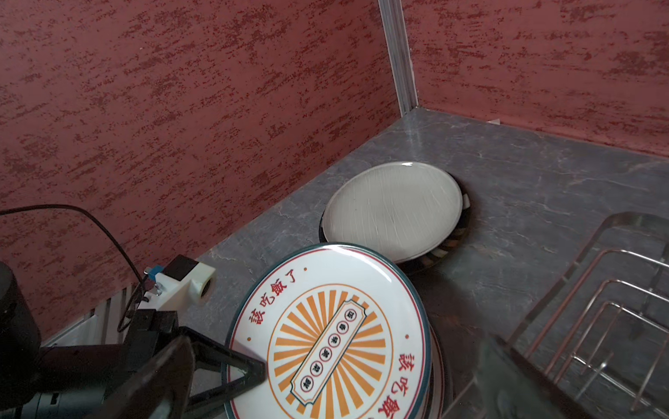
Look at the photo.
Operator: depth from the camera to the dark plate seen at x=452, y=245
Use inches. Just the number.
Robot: 14.3
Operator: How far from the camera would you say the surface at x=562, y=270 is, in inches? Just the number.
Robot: 12.8
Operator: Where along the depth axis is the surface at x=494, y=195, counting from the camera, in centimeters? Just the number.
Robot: 43.2
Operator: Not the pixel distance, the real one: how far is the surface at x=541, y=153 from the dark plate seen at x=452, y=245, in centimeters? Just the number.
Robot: 23.9
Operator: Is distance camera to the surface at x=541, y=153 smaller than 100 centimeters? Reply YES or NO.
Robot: YES
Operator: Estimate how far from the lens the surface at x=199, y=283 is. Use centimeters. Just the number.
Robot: 29.9
